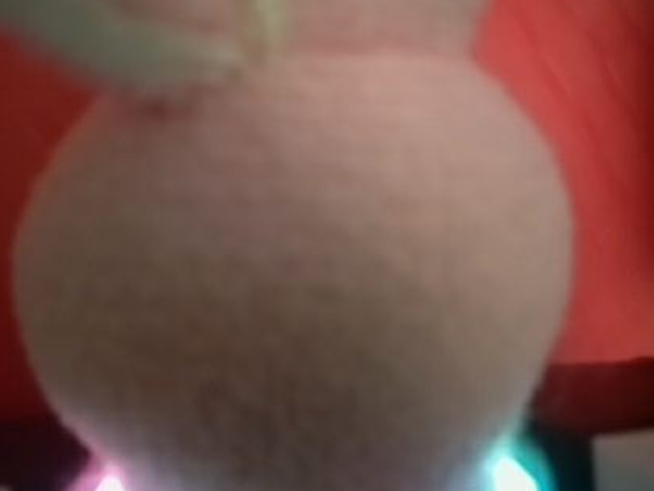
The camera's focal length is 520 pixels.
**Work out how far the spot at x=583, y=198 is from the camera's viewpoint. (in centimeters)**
Roughly 7.1 centimeters from the viewpoint.

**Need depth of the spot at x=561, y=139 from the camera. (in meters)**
0.069 meters or so.

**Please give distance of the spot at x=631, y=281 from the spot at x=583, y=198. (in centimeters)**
Around 1.5 centimeters, point to point.

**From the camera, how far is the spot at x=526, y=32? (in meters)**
0.065 meters.

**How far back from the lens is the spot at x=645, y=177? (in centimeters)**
Close to 7.3 centimeters.

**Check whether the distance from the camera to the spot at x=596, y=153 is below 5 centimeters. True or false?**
false

